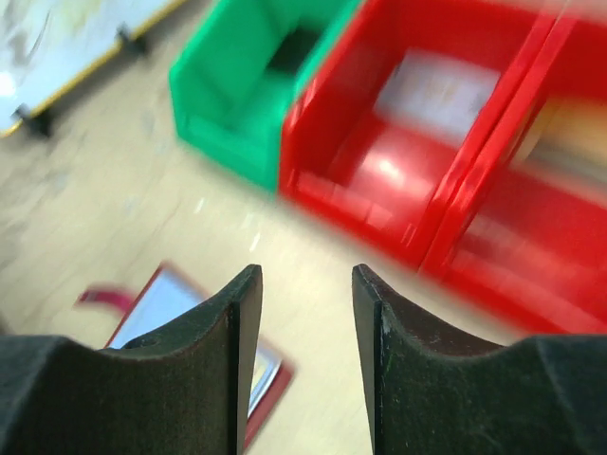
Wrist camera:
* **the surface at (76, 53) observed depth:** 41.0 cm
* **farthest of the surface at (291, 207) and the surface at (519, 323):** the surface at (291, 207)
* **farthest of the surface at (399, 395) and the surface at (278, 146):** the surface at (278, 146)
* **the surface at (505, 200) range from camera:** 26.2 cm
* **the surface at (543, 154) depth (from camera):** 26.2 cm
